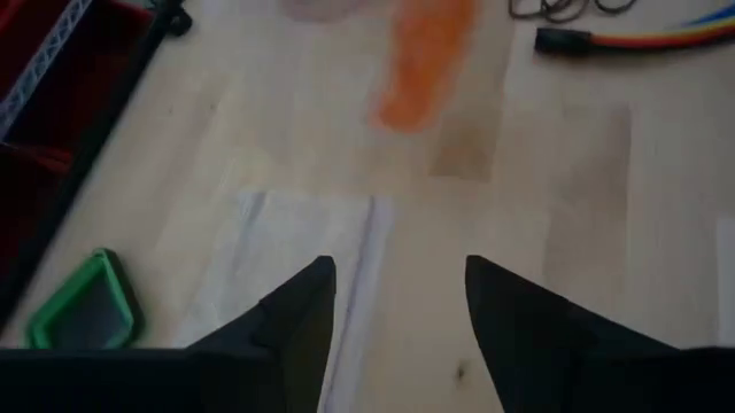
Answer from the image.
1. Find: distance between gripper tips and the narrow orange strip at [432, 29]. I need it in centimeters. Digits only.
30.5
